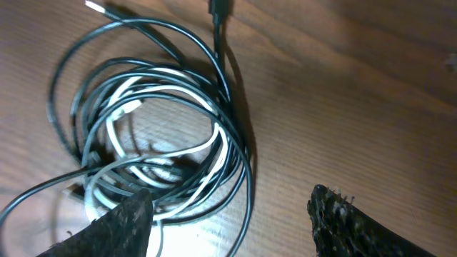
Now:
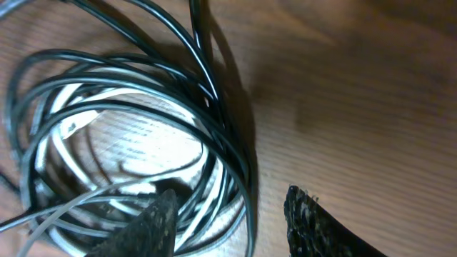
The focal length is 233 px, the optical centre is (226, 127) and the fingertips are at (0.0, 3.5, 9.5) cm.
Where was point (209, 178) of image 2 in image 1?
[214, 155]
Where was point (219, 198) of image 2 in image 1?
[221, 170]
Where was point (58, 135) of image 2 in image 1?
[111, 117]
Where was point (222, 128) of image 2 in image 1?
[230, 119]
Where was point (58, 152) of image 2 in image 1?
[106, 130]
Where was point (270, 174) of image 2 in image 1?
[266, 157]
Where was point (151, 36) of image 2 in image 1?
[184, 54]
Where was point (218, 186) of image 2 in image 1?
[222, 160]
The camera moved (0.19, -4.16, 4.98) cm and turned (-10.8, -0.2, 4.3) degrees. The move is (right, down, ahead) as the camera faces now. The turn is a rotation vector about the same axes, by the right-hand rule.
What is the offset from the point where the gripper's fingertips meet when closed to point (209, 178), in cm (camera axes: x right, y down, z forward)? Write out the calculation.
Same point in image 1: (214, 155)
Lens distortion: small
With the camera's turn undone = (214, 155) rotated by (10.8, 0.2, -4.3) degrees = (215, 112)
Parallax in y = 112 - 178 = -66 px
Pixels from centre = 112 - 127 = -15 px
Depth = (focal length · move down - pixels from centre · move ahead) / parallax = (233 · (-4.16) - (-15) · 4.98) / (-66) = (-969.28 - (-74.7)) / (-66) = -894.58 / (-66) = 13.6 cm
Right of the camera = (x - centre x) · depth / focal length = (209 - 226) · 13.6 / 233 = -1.0 cm
Down from the camera = (y - centre y) · depth / focal length = (178 - 127) · 13.6 / 233 = 3.0 cm
Offset = (right, down, depth) - fingertips = (-1.0, 3.0, 13.6) - (0.0, 3.5, 9.5) = (-1.0, -0.5, 4.1) cm
Is that point where the fingertips would close? no
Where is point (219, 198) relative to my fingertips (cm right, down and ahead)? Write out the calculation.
Same point in image 1: (221, 170)
Lens distortion: small
With the camera's turn undone = (221, 170) rotated by (10.8, 0.2, -4.3) degrees = (223, 126)
Parallax in y = 126 - 198 = -72 px
Pixels from centre = 126 - 127 = -1 px
Depth = (focal length · move down - pixels from centre · move ahead) / parallax = (233 · (-4.16) - (-1) · 4.98) / (-72) = (-969.28 - (-4.98)) / (-72) = -964.3 / (-72) = 13.4 cm
Right of the camera = (x - centre x) · depth / focal length = (219 - 226) · 13.4 / 233 = -0.4 cm
Down from the camera = (y - centre y) · depth / focal length = (198 - 127) · 13.4 / 233 = 4.1 cm
Offset = (right, down, depth) - fingertips = (-0.4, 4.1, 13.4) - (0.0, 3.5, 9.5) = (-0.4, 0.6, 3.9) cm
Is that point where the fingertips would close? no
